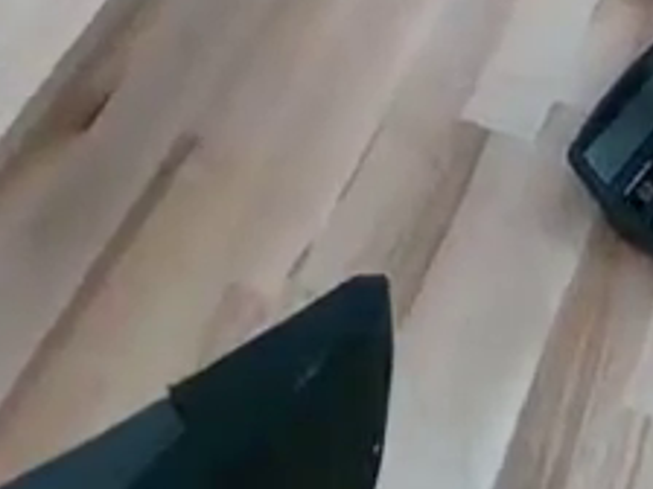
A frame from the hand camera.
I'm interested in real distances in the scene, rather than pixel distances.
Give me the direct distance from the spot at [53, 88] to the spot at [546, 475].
roughly 26.5 cm
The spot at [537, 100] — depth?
roughly 52.1 cm
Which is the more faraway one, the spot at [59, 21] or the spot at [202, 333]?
the spot at [202, 333]
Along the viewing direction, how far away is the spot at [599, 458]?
roughly 43.4 cm
